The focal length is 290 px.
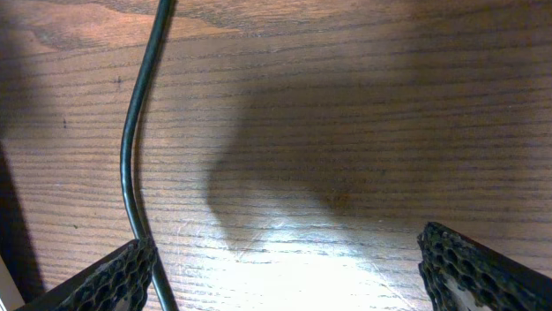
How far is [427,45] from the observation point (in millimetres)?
104

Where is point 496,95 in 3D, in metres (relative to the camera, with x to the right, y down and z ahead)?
(0.079, -0.021, 0.101)

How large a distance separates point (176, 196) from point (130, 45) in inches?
2.87

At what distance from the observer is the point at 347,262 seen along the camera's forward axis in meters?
0.117

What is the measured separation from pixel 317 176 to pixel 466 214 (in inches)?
2.23

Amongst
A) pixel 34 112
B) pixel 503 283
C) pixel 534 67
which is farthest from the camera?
pixel 34 112

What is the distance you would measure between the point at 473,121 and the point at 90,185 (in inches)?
6.72

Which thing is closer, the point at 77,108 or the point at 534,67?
the point at 534,67

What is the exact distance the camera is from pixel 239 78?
121 mm

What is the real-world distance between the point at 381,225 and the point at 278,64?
7.7 cm

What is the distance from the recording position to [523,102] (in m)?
0.099

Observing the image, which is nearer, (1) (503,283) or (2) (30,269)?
(1) (503,283)

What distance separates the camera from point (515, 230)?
0.336ft

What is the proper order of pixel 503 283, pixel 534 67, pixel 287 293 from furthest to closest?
pixel 287 293 → pixel 534 67 → pixel 503 283

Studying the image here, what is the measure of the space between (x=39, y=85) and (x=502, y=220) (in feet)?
0.703

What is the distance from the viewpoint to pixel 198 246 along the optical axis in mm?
131

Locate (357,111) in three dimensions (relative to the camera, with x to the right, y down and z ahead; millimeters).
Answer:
(32, -17, 112)

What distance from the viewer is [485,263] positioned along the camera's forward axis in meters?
0.069

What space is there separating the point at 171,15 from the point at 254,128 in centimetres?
6.3

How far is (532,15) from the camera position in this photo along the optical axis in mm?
97

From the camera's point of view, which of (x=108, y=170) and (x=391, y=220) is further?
(x=108, y=170)

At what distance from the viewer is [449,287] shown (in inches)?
2.77

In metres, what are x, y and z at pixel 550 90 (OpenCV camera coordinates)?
(0.093, -0.022, 0.096)
